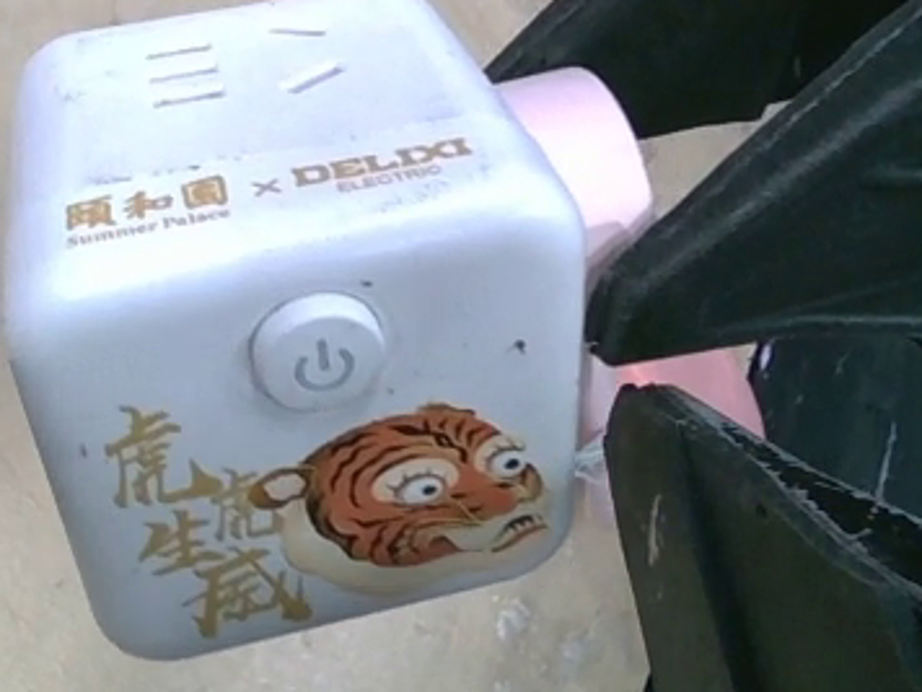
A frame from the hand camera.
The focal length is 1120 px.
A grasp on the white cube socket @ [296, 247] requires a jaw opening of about 53 mm.
